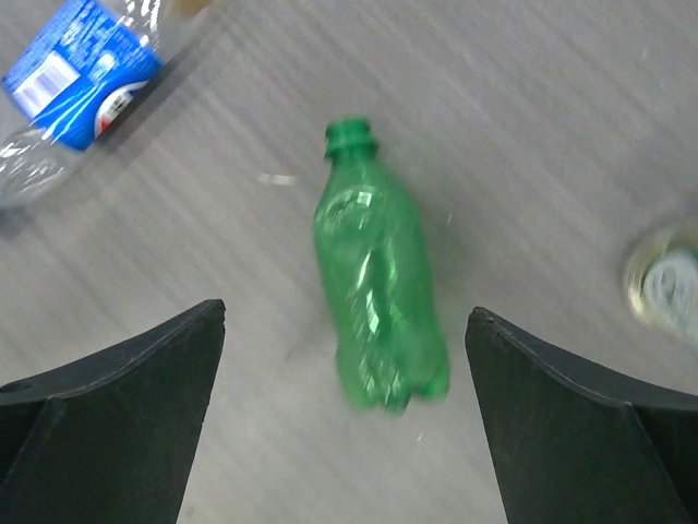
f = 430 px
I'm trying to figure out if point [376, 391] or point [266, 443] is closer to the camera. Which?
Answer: Point [376, 391]
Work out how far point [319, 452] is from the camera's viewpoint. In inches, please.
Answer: Approx. 10.6 inches
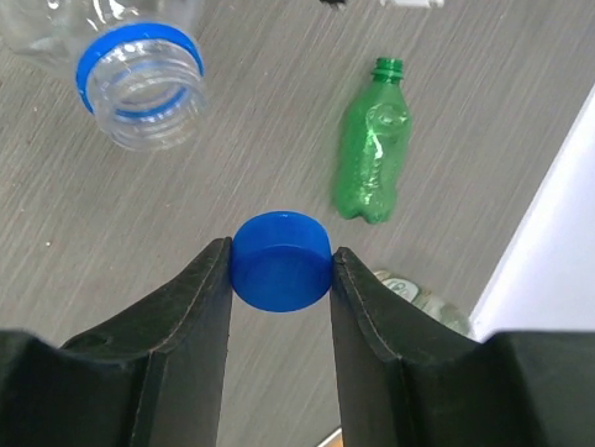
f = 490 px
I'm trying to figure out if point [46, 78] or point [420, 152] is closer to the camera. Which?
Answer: Point [46, 78]
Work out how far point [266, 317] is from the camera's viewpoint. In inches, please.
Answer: Approx. 19.9 inches
